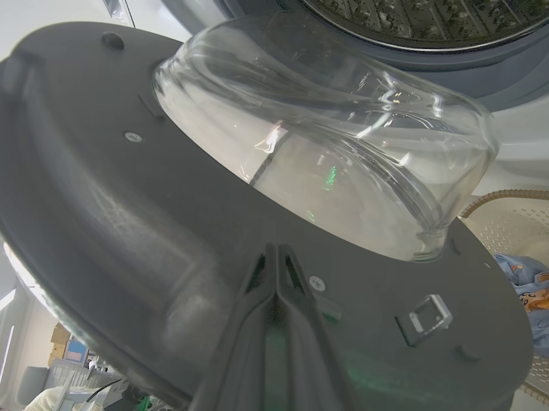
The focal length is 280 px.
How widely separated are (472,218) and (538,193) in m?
0.09

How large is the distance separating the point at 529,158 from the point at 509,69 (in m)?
0.12

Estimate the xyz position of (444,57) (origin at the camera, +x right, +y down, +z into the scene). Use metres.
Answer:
(0.198, -0.172, 0.331)

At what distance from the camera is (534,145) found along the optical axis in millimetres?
295

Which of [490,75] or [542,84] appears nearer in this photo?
[542,84]

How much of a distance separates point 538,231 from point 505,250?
58 mm

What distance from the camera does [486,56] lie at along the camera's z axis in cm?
28.2

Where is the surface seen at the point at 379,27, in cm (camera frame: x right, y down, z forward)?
(14.1, -24.0, 38.1)

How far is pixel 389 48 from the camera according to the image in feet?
1.24

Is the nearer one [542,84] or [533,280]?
[542,84]

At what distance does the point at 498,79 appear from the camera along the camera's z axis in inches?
10.03

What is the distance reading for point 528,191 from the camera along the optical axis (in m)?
0.38

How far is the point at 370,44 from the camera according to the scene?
0.39 meters

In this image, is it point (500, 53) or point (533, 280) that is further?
point (533, 280)

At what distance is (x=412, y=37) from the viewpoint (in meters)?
0.36

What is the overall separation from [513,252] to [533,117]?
0.928ft

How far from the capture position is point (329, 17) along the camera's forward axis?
1.273 feet
